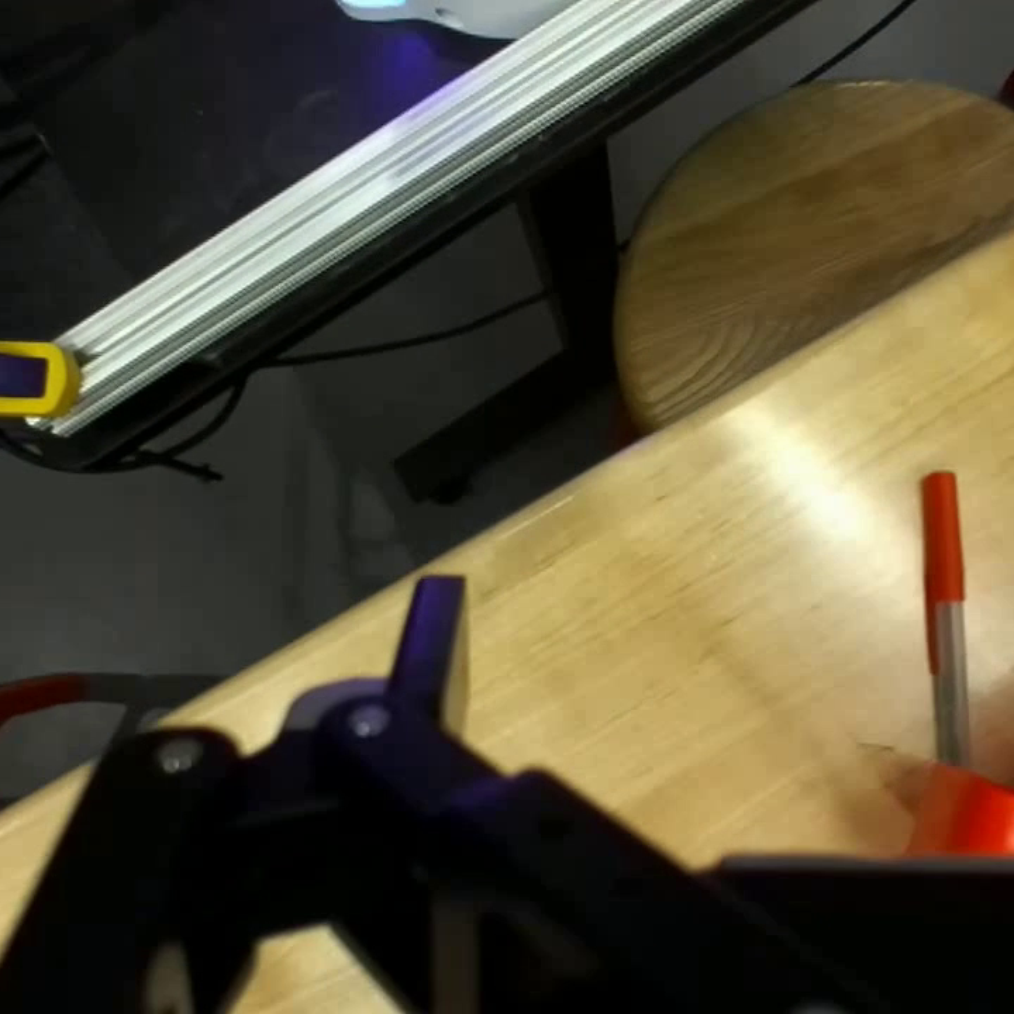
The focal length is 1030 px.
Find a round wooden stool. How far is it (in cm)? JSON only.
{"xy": [873, 173], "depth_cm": 68.3}
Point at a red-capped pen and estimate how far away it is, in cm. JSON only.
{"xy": [948, 671], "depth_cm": 33.2}
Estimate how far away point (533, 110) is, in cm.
40.4
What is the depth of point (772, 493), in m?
0.352
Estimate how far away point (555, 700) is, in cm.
35.2
